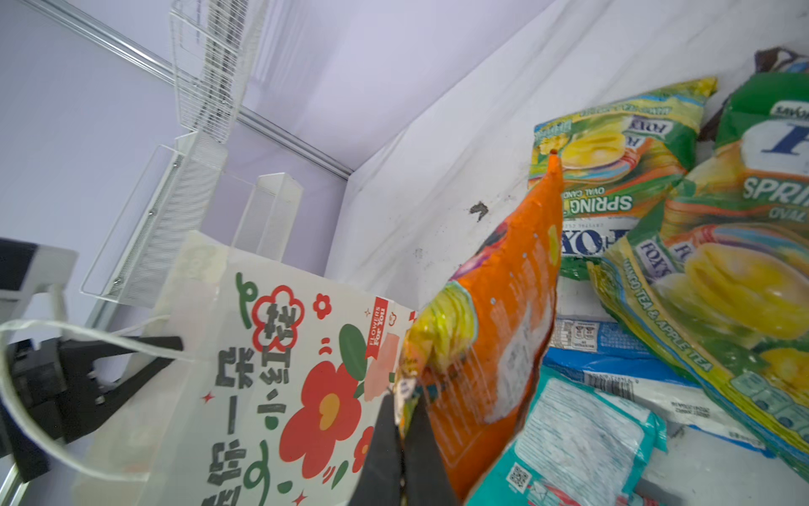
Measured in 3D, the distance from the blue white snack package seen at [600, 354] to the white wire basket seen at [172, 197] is 66.3 centimeters.
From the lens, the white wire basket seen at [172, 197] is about 52.0 centimeters away.
